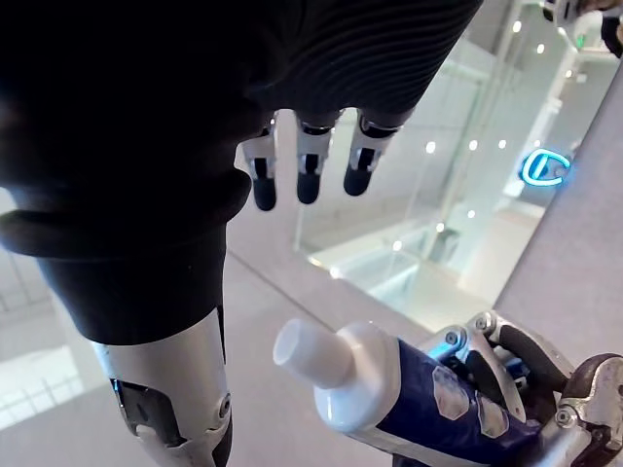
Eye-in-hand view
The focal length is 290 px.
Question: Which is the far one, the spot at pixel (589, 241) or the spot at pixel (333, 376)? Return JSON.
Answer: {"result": "spot at pixel (589, 241)"}

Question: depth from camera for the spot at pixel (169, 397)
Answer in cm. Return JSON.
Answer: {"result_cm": 7.1}

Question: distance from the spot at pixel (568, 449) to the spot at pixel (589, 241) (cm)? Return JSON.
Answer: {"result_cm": 50.5}

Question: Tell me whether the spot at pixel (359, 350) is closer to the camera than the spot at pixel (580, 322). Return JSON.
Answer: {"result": true}

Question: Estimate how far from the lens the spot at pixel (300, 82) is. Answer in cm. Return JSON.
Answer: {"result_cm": 6.4}

